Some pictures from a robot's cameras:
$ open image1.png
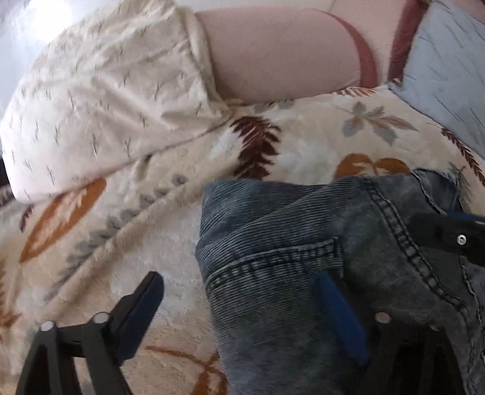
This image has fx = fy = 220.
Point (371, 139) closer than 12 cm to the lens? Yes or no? no
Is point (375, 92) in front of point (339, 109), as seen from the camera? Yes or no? no
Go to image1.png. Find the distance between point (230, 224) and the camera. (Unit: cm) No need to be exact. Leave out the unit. 12
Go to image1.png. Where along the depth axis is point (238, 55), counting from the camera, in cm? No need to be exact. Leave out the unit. 31
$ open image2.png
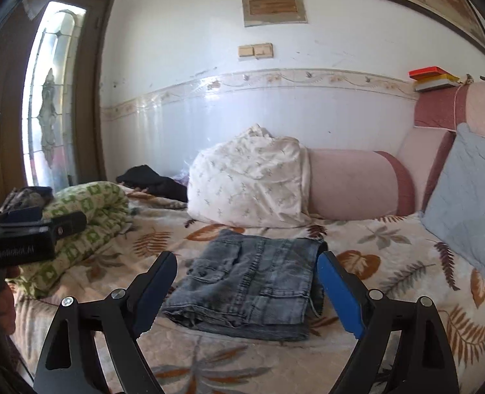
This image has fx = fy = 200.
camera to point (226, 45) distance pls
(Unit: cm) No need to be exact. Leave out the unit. 80
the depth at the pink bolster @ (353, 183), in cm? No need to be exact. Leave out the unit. 59
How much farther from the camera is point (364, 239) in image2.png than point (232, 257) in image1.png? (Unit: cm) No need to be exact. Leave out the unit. 35
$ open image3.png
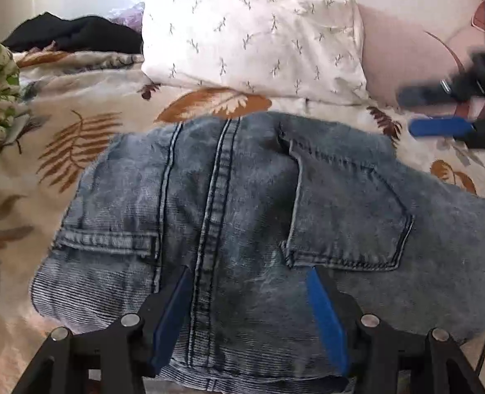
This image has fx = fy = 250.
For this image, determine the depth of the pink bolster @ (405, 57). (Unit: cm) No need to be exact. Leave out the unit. 41
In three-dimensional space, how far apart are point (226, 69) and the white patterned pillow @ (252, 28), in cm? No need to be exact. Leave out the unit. 7
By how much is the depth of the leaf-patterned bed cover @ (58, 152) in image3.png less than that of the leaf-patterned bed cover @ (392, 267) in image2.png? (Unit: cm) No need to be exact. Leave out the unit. 9
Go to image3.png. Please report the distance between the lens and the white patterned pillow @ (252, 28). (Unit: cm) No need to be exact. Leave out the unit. 31
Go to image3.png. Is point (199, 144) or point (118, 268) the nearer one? point (118, 268)
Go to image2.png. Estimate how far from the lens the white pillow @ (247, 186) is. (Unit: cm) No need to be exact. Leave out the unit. 57
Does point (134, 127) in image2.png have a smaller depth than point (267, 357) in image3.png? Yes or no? no
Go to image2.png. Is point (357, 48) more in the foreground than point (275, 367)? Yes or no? no
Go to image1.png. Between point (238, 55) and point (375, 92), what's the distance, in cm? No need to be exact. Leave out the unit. 31
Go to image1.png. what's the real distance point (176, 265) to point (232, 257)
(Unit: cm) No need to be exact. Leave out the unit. 7
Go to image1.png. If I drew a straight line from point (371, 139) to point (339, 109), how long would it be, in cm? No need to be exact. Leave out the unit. 10
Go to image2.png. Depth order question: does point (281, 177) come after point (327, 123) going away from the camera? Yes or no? no
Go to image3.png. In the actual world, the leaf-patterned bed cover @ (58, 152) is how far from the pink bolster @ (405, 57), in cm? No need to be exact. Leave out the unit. 65
